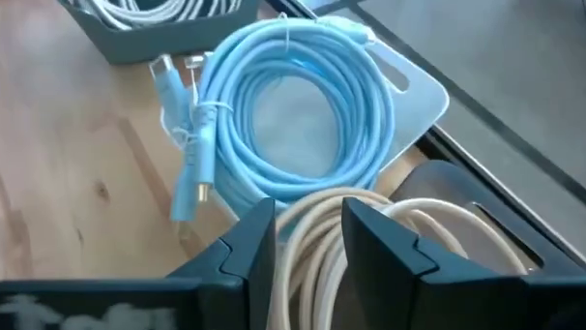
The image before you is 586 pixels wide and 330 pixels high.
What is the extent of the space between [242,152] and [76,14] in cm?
23.8

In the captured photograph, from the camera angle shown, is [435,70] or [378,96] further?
[435,70]

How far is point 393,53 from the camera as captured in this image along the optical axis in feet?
0.89

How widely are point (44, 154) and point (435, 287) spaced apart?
347 mm

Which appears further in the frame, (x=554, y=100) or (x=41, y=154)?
(x=554, y=100)

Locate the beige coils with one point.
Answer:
(333, 266)

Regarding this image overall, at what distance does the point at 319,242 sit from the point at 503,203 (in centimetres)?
20.1

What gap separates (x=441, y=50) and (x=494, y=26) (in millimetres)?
461

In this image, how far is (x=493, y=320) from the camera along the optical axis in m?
0.04

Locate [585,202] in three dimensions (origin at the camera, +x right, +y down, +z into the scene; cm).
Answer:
(120.3, 15.5, 131.3)

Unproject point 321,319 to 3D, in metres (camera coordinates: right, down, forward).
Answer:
(0.014, 0.076, 0.155)

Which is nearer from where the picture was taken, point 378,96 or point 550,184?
point 378,96

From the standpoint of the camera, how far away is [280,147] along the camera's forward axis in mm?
310

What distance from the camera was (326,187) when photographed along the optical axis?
199 mm

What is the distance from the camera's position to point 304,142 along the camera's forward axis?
31.5cm

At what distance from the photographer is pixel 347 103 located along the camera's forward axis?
24.4 centimetres

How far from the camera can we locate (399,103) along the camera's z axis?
0.27 m

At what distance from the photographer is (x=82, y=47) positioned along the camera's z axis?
36.0 cm
